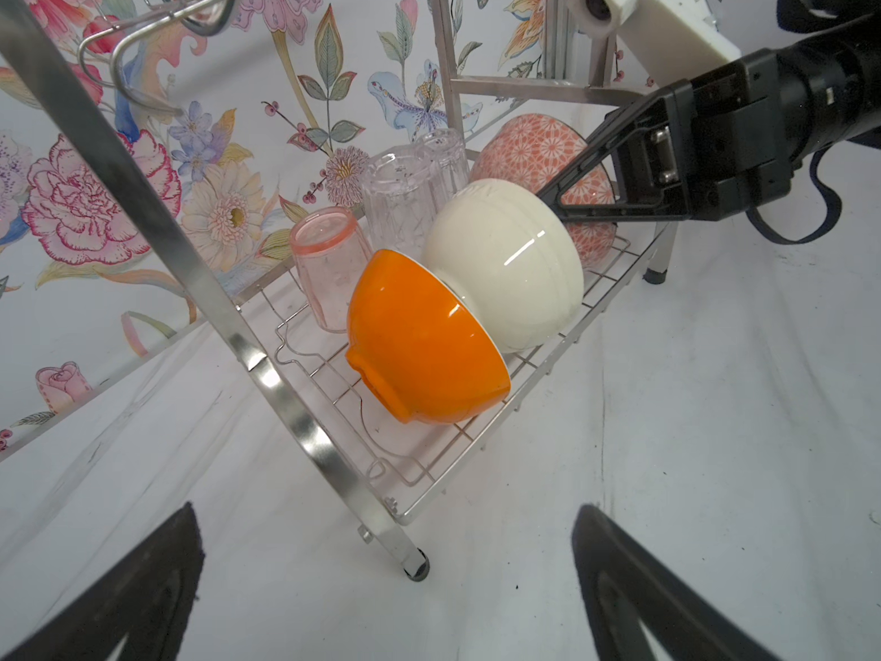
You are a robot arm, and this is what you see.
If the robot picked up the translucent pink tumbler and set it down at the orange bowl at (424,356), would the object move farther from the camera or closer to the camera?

Closer

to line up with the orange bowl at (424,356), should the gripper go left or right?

Right

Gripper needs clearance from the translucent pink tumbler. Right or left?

Right

